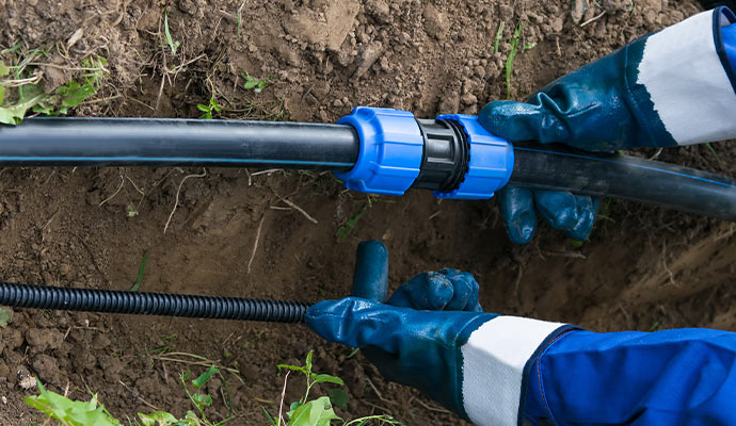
As the crow flies, the blue rubber glove seen at (x=406, y=324) to the exposed root seen at (x=177, y=196) is 11 inches.
From the spot at (x=74, y=348) to the blue coupling nut seen at (x=384, y=150) it is 16 inches.
Between the spot at (x=409, y=231) and the exposed root seen at (x=177, y=196), the nearer to the camera turns out to be the exposed root seen at (x=177, y=196).
The spot at (x=532, y=165) lies at a distance from the spot at (x=409, y=231) of about 10 inches.
The depth at the blue coupling nut seen at (x=384, y=150) is 43 inches.
Comparing the spot at (x=74, y=348) and the spot at (x=537, y=295), the smaller distance from the camera belongs to the spot at (x=74, y=348).
